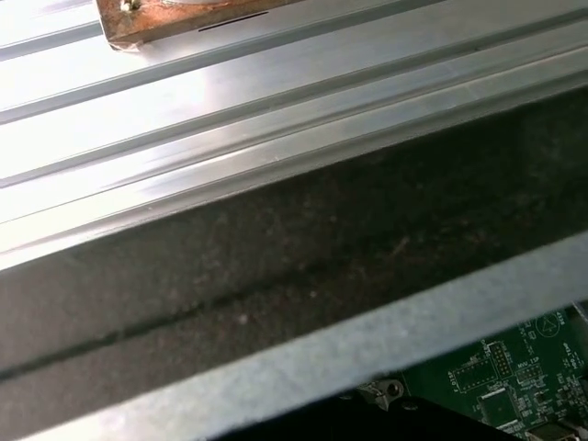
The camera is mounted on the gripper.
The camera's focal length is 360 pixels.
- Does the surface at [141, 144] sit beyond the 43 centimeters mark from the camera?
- No.
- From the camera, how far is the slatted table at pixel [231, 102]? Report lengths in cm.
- It's about 21.3 centimeters away.
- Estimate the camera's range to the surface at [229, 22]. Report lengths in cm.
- 21.9 centimeters from the camera.
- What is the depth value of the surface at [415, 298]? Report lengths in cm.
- 3.1 centimeters from the camera.
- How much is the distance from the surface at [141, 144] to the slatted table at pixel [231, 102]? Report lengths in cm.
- Just about 5.7 centimeters.
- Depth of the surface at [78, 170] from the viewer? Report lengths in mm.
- The depth is 205 millimeters.
